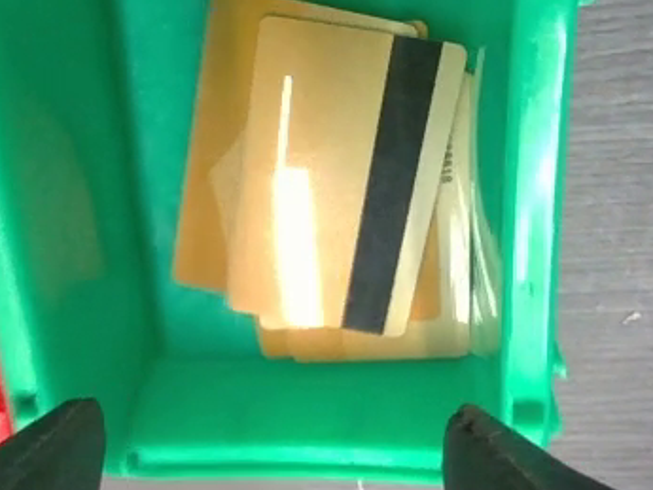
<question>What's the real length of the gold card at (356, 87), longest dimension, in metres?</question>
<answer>0.083 meters</answer>
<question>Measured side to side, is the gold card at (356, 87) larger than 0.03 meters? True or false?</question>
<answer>true</answer>
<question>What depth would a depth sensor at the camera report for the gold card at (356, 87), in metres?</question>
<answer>0.211 meters</answer>
